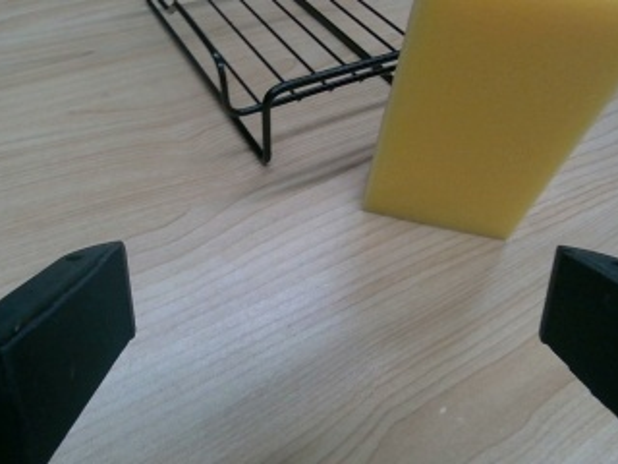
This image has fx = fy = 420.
By my estimate, the sponge located at [501, 107] is 5.8 inches from the camera.
Of point [369, 318] and point [599, 211], the shallower in depth is point [369, 318].
The extra depth of point [402, 254] over point [309, 385] is 1.5 inches.
Point [31, 209] is more remote from the camera than point [172, 350] by 1.2 inches.
From the lens, point [253, 406] is about 5.7 inches away.
The segment joining the sponge located at [501, 107] and point [309, 385] has a length of 4.7 inches.
